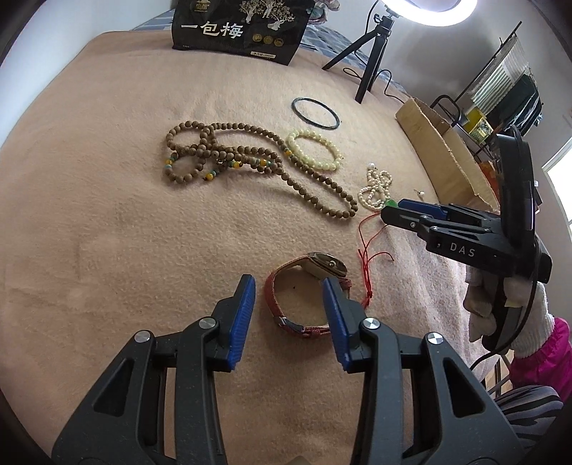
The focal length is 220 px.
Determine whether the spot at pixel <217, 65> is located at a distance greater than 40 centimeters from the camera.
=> No.
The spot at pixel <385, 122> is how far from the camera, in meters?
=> 0.351 meters.
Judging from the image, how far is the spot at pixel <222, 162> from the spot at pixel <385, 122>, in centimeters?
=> 33.0 centimeters.
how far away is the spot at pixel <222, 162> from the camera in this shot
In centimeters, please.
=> 17.3 centimeters.
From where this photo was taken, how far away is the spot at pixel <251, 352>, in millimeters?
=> 121 millimeters.
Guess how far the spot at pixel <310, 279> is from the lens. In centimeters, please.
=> 15.7 centimeters.
